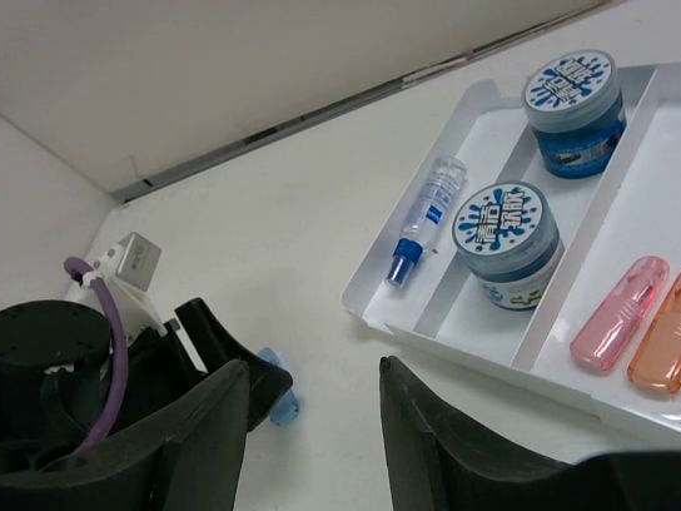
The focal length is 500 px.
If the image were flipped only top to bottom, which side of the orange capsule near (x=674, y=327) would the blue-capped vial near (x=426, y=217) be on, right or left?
Left.
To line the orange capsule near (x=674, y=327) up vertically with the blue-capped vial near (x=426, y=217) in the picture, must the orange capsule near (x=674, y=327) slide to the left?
Yes.
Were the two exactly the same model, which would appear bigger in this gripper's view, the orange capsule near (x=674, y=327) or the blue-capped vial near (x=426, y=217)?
The orange capsule.
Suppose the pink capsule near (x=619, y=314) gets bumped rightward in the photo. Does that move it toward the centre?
No.
